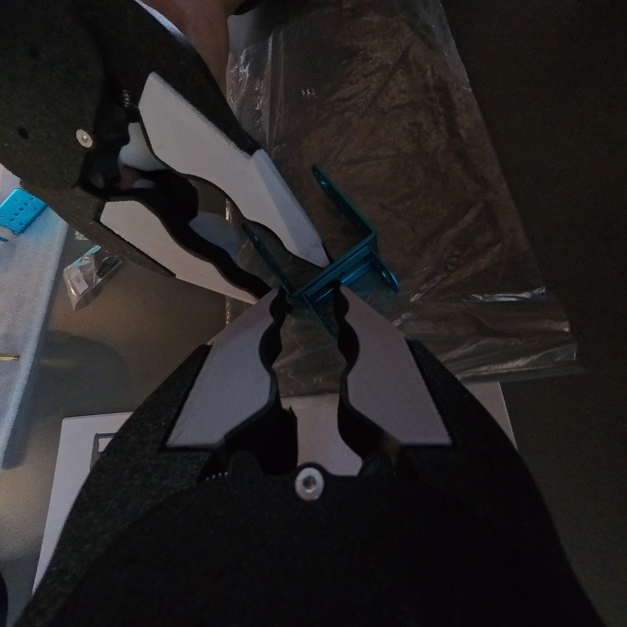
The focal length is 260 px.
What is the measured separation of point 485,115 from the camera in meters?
0.157

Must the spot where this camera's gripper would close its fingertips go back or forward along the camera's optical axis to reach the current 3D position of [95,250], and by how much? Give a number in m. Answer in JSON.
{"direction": "forward", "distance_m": 0.077}

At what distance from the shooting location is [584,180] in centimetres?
13.2

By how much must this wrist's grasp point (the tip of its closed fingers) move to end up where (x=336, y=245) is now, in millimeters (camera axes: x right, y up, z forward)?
(15, 28, 12)

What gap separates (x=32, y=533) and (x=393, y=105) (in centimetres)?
38.0

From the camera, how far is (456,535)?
0.045 meters

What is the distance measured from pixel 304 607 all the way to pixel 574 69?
10.09 inches

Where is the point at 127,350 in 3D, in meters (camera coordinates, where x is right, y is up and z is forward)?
(-0.139, -0.028, 0.196)

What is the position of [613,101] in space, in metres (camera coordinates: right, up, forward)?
(0.156, 0.110, 0.137)

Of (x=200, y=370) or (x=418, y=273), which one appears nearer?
(x=200, y=370)

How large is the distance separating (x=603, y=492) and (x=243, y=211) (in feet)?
0.608

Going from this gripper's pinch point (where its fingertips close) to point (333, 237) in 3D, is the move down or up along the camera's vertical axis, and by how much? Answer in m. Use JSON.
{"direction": "up", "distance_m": 0.034}

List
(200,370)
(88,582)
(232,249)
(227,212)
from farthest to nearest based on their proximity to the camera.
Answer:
(227,212) → (232,249) → (200,370) → (88,582)

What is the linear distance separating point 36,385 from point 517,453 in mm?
316

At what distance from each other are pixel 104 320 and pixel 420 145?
0.263 m

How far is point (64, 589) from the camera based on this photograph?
0.042 meters

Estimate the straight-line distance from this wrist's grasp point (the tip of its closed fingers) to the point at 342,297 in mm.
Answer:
33

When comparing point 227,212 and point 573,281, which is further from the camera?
point 227,212

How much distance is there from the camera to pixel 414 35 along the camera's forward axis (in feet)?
0.610

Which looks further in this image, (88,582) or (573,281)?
(573,281)

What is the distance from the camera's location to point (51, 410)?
20.3 cm

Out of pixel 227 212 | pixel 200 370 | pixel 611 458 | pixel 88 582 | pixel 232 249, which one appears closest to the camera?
pixel 88 582

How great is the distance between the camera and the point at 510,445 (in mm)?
62

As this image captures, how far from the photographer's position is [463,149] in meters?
0.155

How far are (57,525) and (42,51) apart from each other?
25.7cm

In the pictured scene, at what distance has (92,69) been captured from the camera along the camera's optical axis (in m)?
0.088

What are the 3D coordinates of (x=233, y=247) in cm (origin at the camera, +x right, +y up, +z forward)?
(-5.0, 4.2, 16.6)
